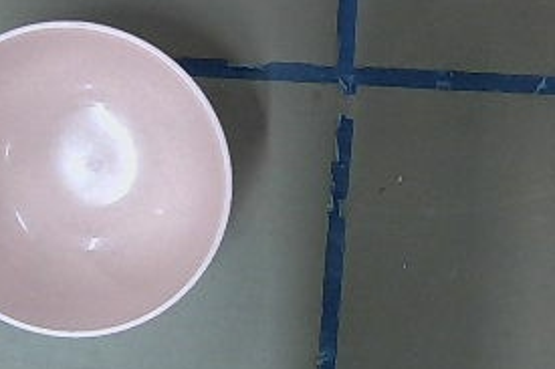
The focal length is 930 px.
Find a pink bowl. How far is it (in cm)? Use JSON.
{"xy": [71, 166], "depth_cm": 49.6}
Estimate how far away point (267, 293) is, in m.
0.517
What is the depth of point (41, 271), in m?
0.485
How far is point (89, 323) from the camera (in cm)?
45.9
